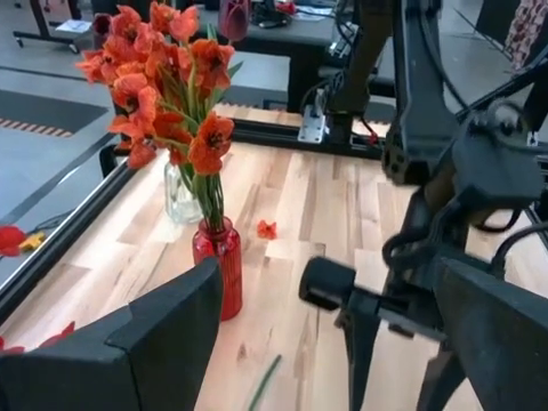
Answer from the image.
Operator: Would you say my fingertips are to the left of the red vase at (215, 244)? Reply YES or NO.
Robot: NO
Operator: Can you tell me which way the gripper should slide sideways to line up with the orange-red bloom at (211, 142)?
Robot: Left
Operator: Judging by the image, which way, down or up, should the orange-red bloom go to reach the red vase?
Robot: Down
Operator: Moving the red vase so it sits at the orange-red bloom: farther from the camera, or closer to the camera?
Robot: Closer
